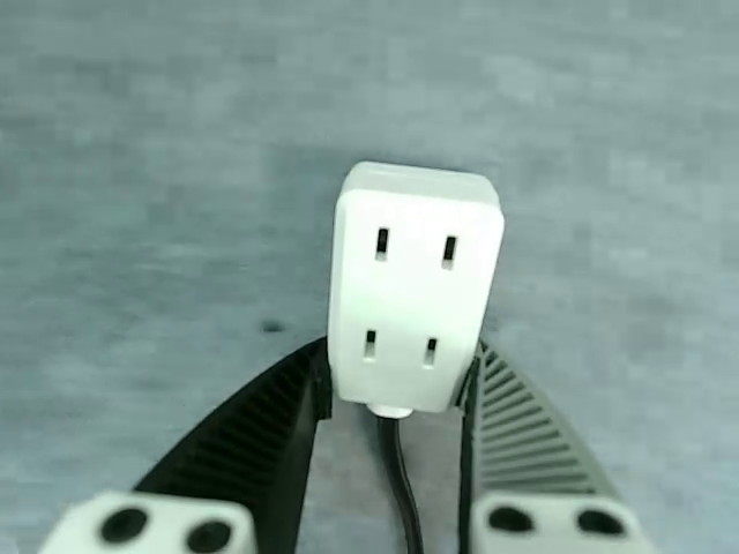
Q1. Quick one: depth of the spot at pixel [20, 300]?
A1. 145 millimetres.

Q2. Which object has the greater depth, the spot at pixel [500, 423] or the spot at pixel [654, 479]?
A2. The spot at pixel [654, 479].

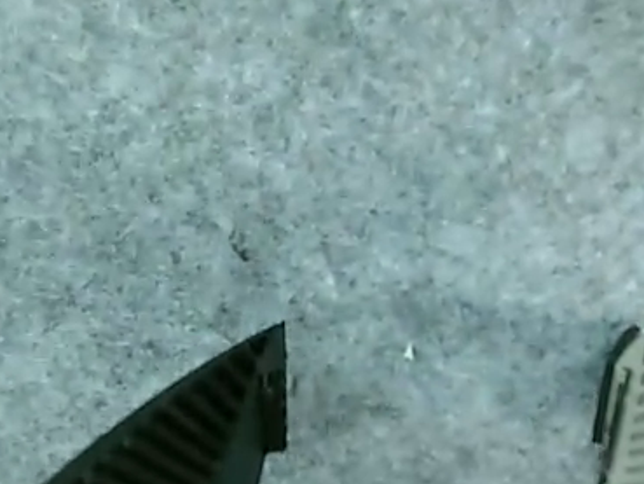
Q3. Quick one: depth of the spot at pixel [276, 222]?
A3. 139 millimetres.

Q4. Which object has the greater depth, the spot at pixel [315, 481] or the spot at pixel [201, 95]?
A4. The spot at pixel [315, 481].

